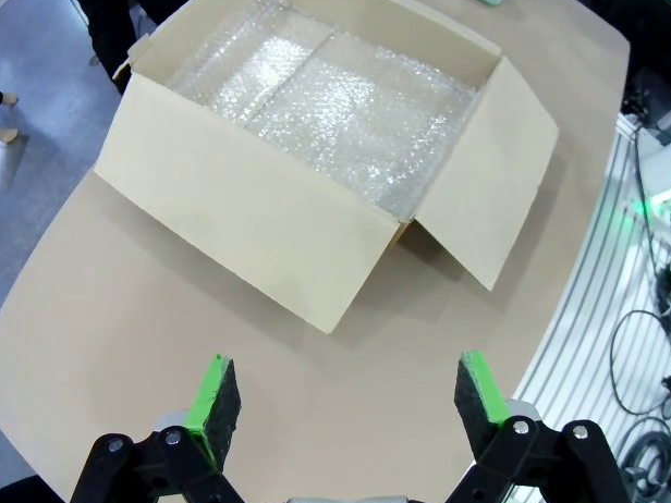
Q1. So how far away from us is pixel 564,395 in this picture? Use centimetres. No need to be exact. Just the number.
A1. 53

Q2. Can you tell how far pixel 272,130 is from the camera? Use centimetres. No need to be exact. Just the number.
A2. 46

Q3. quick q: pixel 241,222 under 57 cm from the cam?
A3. Yes

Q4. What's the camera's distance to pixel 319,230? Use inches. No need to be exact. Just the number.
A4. 14

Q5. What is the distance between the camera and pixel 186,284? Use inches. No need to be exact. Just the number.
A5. 16

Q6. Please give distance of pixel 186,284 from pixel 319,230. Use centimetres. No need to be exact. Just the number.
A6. 17

